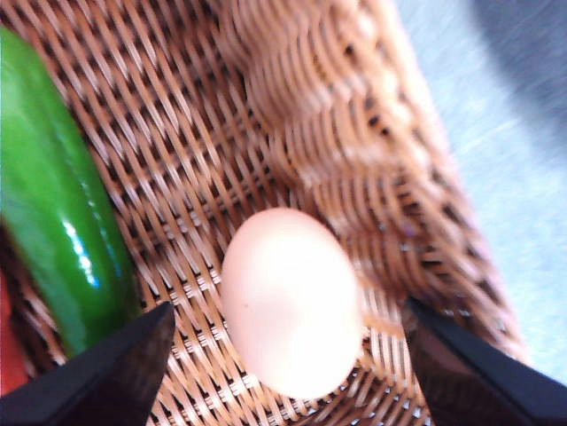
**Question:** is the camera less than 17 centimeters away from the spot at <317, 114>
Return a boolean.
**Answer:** true

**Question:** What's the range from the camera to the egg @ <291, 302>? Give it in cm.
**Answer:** About 11.9 centimeters from the camera.

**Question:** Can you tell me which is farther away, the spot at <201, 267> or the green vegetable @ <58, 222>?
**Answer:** I think the spot at <201, 267>.

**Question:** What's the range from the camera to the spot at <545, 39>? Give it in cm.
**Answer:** About 16.9 centimeters from the camera.

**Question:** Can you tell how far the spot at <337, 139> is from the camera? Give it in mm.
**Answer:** 119 millimeters, roughly.

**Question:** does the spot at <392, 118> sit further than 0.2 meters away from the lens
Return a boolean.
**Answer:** false

